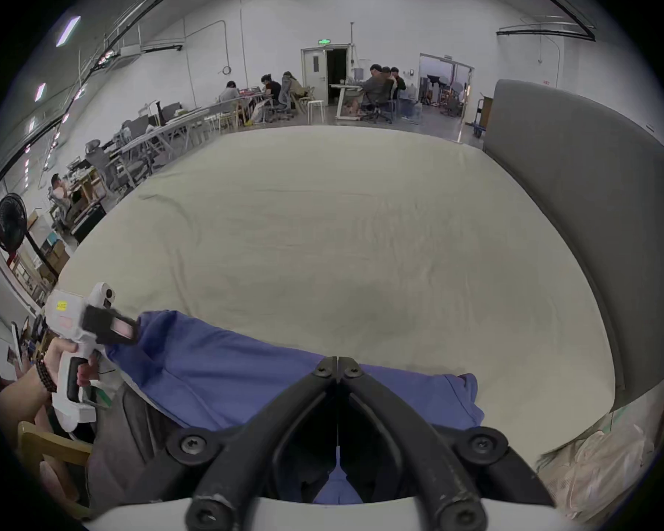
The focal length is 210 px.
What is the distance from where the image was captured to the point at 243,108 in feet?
12.51

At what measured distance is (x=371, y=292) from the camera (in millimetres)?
315

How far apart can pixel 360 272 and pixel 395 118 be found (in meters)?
5.17

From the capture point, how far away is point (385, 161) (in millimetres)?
679

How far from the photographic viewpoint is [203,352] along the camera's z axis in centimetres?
24.2

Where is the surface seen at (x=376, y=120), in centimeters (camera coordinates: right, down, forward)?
(91.1, -302.6, 361.8)

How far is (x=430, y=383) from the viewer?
198 millimetres

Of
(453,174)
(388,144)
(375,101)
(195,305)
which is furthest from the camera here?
(375,101)

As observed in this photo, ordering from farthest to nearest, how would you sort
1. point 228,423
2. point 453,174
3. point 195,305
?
point 453,174 > point 195,305 > point 228,423

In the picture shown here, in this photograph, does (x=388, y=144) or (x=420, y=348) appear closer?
(x=420, y=348)

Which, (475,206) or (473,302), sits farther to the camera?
(475,206)

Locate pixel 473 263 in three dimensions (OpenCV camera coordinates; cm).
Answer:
(27.5, -0.4, 34.6)

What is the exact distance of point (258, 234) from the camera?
1.367 feet

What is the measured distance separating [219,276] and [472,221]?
57.7 centimetres

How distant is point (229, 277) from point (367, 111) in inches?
182.43

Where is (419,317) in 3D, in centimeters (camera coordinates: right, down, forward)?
(12.8, 7.6, 28.1)

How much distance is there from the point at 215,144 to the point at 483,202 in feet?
4.80

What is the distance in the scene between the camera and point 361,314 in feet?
0.95

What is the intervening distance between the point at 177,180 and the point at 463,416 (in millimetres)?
1142

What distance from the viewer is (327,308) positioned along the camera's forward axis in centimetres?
29.8

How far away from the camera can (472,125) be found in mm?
4697

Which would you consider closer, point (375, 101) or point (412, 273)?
point (412, 273)

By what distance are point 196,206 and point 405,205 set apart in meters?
0.59
